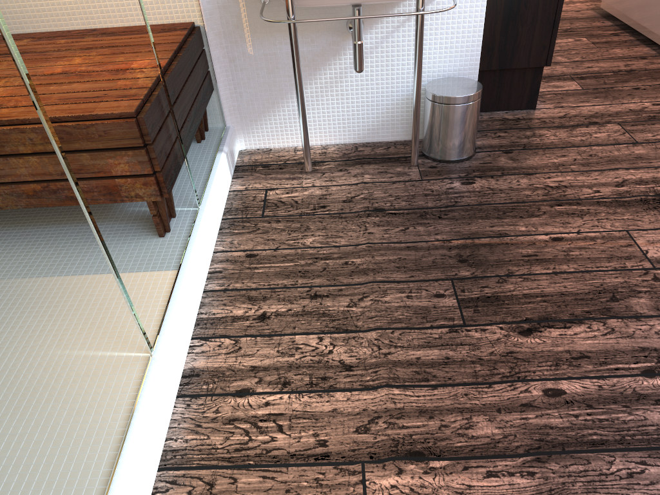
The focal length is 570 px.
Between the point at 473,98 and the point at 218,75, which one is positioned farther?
the point at 218,75

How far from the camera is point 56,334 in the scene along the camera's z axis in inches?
36.2

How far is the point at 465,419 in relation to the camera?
1.32 meters

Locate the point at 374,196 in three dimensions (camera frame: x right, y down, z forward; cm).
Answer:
(16, -27, 213)

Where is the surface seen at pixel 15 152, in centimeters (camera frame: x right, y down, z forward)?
(-46, -17, 84)

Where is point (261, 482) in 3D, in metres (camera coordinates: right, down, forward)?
(-0.15, 0.46, 1.24)

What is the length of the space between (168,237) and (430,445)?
33.5 inches

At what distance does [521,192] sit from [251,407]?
1.29 meters

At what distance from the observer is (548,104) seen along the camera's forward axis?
272 cm

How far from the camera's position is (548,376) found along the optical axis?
4.61 ft

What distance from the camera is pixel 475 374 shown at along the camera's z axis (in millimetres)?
1424

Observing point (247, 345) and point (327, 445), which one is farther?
point (247, 345)

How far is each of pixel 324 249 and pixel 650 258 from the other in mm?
1005

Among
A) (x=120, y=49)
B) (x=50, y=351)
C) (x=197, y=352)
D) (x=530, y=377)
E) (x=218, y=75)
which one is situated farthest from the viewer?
(x=218, y=75)

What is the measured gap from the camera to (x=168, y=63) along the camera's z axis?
1648 mm

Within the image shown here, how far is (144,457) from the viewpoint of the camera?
120cm

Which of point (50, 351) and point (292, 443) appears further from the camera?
point (292, 443)

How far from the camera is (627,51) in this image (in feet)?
10.7

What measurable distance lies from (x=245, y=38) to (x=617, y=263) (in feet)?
5.13

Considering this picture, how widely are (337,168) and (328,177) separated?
0.08 meters

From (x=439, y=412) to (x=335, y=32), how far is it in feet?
5.05

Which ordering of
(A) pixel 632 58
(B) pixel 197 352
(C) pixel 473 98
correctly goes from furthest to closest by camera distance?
(A) pixel 632 58, (C) pixel 473 98, (B) pixel 197 352

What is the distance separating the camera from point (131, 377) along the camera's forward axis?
1.22 metres
